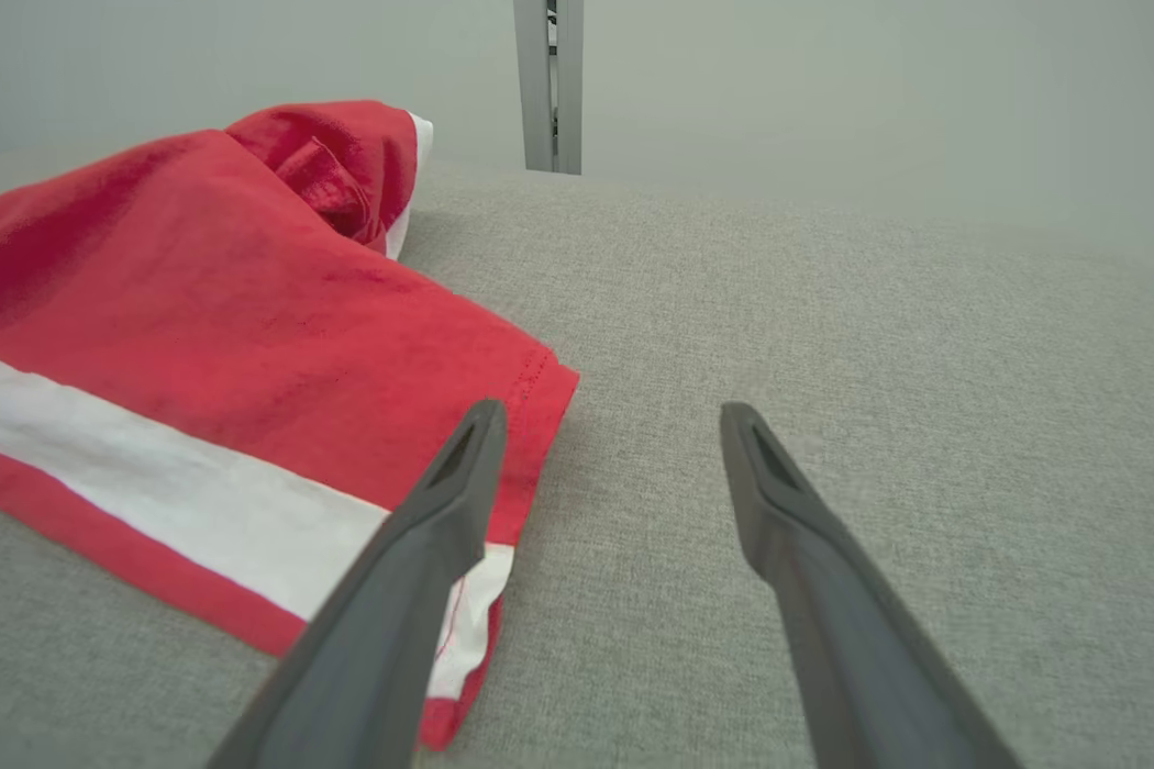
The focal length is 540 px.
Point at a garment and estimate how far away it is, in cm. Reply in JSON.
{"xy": [190, 377], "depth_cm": 18.7}
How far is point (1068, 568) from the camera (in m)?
0.17
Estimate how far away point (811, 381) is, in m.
0.23
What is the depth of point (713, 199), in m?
0.40
